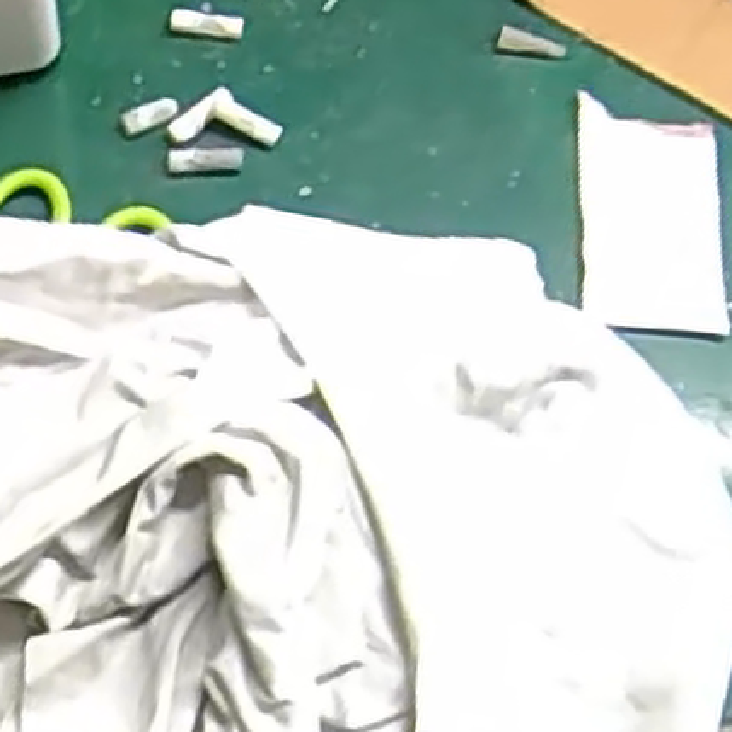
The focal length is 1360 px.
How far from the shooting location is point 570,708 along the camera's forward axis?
0.362 meters

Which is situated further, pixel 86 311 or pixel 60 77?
pixel 60 77

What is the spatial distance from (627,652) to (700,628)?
0.020 m

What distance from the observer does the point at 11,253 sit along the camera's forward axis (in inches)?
12.73

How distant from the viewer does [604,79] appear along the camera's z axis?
1.422 feet

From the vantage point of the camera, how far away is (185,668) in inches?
12.77

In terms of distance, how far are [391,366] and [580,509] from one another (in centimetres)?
6.2

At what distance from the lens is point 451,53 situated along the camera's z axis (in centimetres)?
43.3

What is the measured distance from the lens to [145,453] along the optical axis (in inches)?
12.32

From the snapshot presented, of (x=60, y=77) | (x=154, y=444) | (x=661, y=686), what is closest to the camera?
(x=154, y=444)

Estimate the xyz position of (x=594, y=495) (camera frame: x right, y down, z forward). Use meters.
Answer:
(0.058, 0.033, 0.370)

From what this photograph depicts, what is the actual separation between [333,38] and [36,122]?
0.096 metres

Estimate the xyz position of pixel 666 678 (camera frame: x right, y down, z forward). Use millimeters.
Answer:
(75, 79, 366)

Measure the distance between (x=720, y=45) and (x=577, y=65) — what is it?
4.5 centimetres

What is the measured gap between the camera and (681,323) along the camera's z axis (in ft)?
1.345

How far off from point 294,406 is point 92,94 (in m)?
0.141

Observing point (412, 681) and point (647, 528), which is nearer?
point (412, 681)

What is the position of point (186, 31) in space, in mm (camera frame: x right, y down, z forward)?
(-56, -105, 421)

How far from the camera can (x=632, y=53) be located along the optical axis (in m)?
0.437

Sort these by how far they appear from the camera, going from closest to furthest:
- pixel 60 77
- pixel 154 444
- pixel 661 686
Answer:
1. pixel 154 444
2. pixel 661 686
3. pixel 60 77

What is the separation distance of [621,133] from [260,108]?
0.110 metres

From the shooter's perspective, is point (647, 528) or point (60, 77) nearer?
point (647, 528)

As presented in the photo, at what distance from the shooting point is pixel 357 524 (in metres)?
0.326
